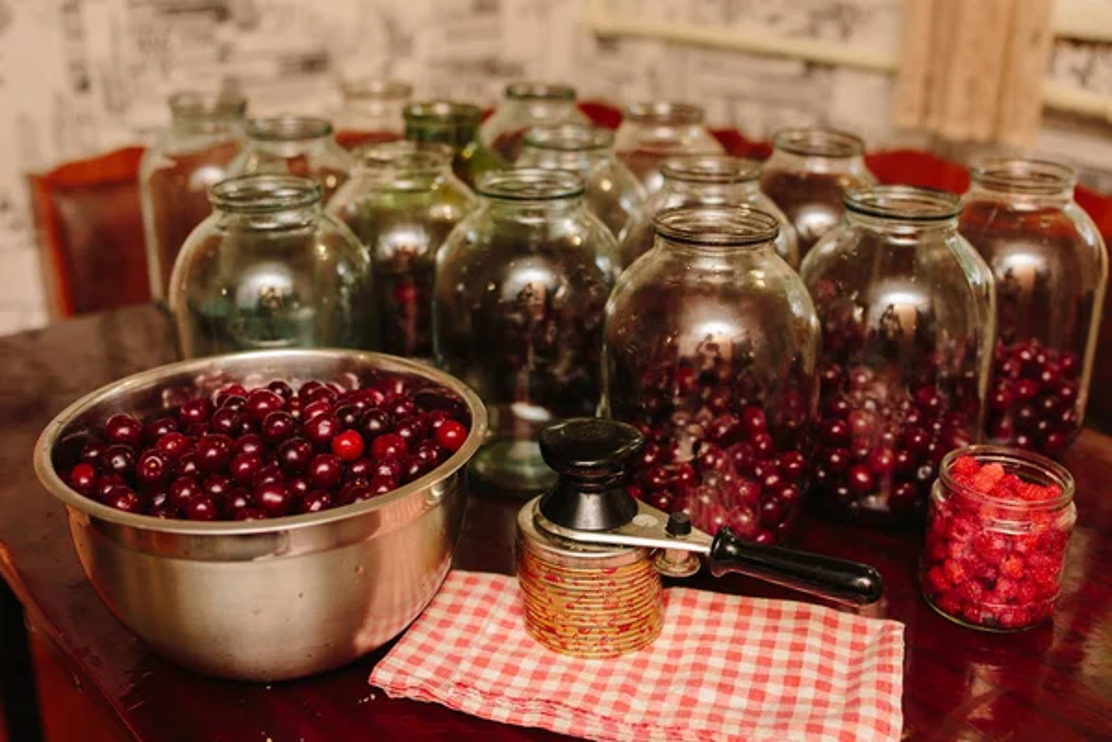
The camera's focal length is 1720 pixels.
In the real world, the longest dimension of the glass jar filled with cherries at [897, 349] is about 24 cm.
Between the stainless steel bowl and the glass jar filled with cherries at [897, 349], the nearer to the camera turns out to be the stainless steel bowl.
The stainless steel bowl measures 23 cm across.
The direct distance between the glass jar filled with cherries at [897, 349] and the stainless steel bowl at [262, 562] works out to 50 cm.
